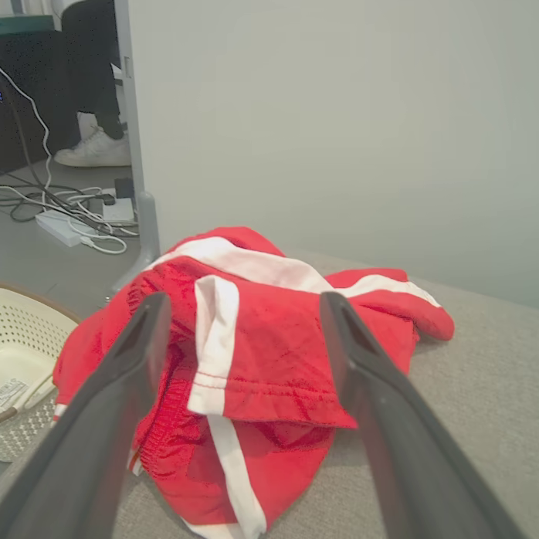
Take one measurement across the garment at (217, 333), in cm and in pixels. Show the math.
Actual span ≈ 14.7 cm
Endpoints: (148, 267), (331, 442)
Span in pixels = sqrt((331 - 148)^2 + (442 - 267)^2) = 253 px
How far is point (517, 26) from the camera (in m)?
0.48
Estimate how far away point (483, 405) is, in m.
0.28
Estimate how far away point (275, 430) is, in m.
0.20
